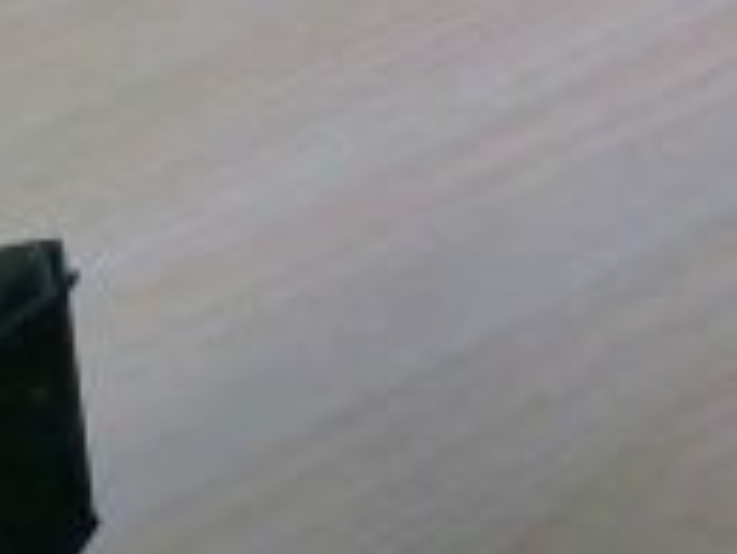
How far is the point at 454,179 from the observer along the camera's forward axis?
7.13 inches

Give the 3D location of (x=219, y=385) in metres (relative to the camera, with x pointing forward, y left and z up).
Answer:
(0.174, 0.020, -0.015)

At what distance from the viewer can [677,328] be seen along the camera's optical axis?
0.167 m

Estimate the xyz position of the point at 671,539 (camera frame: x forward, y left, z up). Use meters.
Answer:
(0.156, -0.039, -0.034)

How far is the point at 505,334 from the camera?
0.560 ft

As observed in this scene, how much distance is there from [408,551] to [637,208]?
0.058m

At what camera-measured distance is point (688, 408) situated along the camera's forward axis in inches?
6.39

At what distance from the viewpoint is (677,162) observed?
0.579 feet

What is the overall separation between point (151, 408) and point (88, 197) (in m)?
0.035

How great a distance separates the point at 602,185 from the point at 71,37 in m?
0.086

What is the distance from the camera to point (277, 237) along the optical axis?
7.17 inches

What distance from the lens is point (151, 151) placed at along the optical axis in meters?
0.190

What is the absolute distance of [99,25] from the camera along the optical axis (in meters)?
0.200

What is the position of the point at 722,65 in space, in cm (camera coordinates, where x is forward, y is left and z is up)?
(18.1, -5.3, 3.2)

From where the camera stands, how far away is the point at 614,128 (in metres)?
0.180
